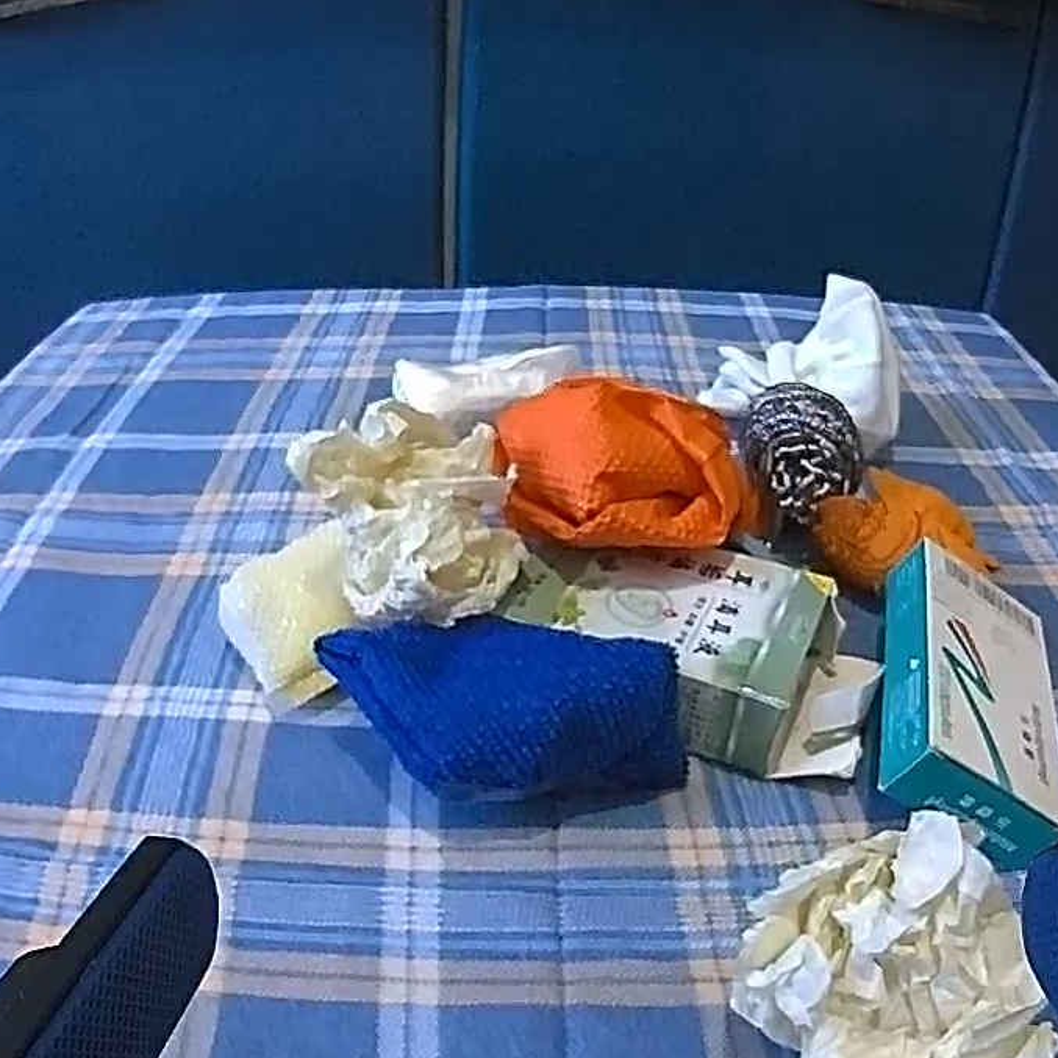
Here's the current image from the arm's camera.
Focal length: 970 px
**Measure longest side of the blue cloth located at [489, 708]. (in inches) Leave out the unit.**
2.8

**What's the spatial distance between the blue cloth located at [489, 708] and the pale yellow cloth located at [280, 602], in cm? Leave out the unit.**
8.3

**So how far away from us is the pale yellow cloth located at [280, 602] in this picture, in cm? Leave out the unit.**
25.6

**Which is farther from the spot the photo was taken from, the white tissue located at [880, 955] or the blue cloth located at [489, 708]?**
blue cloth

